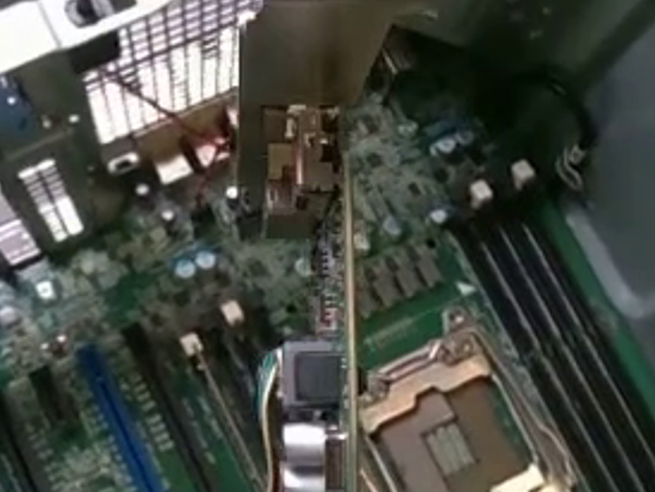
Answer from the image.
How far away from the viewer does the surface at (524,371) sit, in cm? 39.7 cm.
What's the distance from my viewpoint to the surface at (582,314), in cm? 40.3 cm.
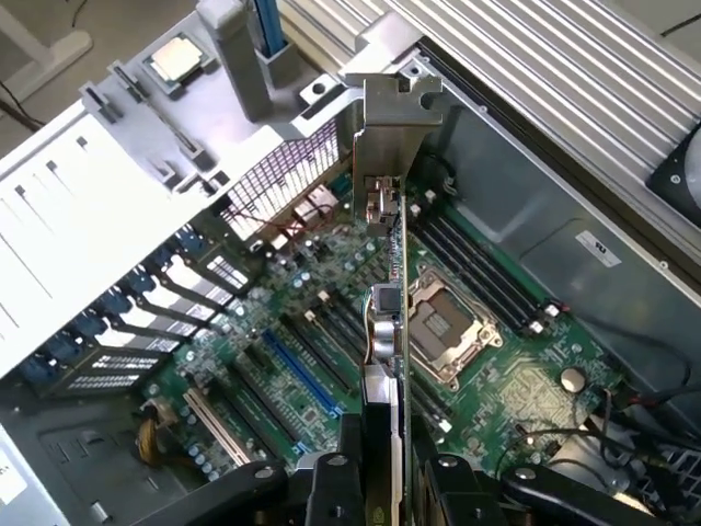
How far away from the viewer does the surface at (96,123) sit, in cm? 46.5 cm.
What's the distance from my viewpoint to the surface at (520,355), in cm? 37.6 cm.
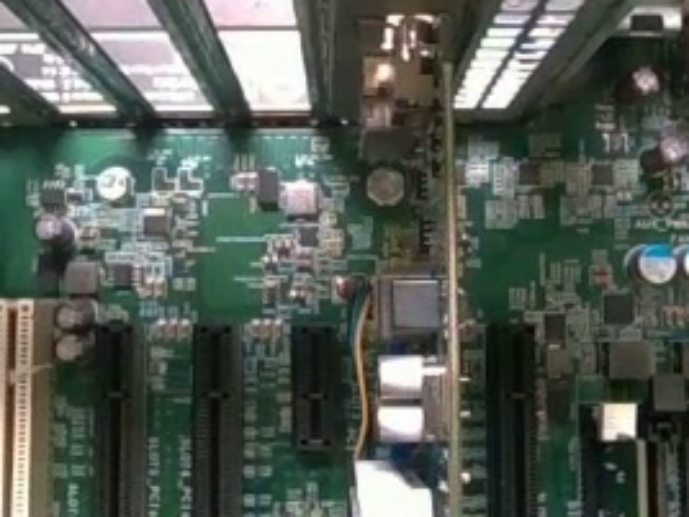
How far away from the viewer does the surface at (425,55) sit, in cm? 16.1 cm.
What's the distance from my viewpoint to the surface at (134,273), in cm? 21.7 cm.
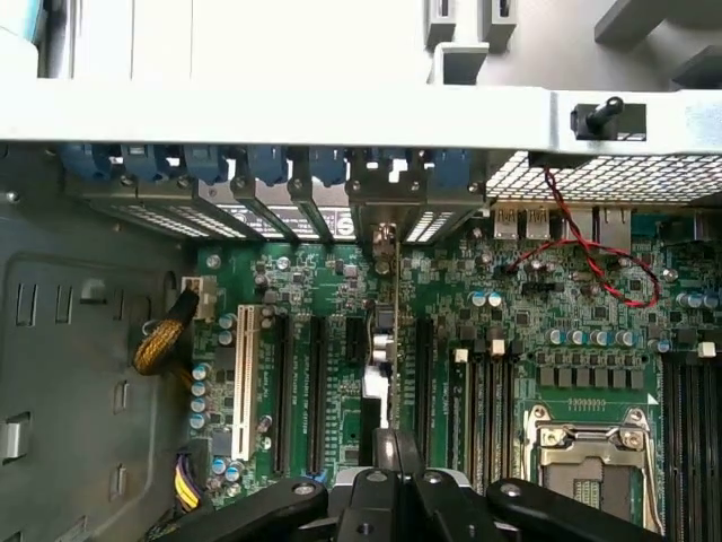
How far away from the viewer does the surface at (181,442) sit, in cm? 25.4 cm.
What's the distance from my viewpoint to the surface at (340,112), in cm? 11.5 cm.
